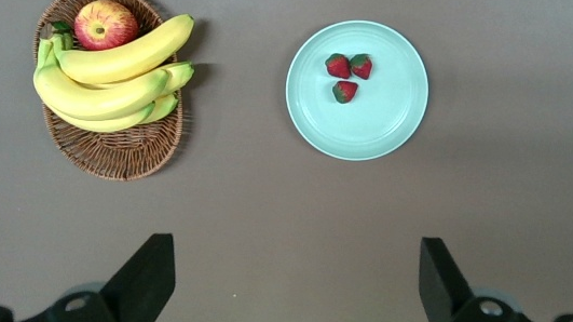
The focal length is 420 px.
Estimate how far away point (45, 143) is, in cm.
64.5
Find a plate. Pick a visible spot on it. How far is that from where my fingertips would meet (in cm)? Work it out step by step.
Where the fingertips would meet: pixel (297, 261), depth ≈ 16.4 cm
Plate: pixel (391, 115), depth ≈ 61.1 cm
Ahead = object depth − fingertip depth = 61.1 − 16.4 = 44.7 cm
Right of the fingertips ≈ 10.8 cm
Down from the fingertips ≈ -4.5 cm
Distance = √(ahead² + right² + down²) = √(44.7² + 10.8² + (-4.5)²) = 46.2 cm
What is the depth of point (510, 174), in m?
0.628
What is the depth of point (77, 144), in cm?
61.9
